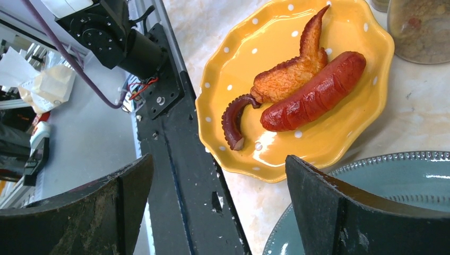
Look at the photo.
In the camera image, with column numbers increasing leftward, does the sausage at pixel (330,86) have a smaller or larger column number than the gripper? Smaller.
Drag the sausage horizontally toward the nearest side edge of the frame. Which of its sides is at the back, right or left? Left.
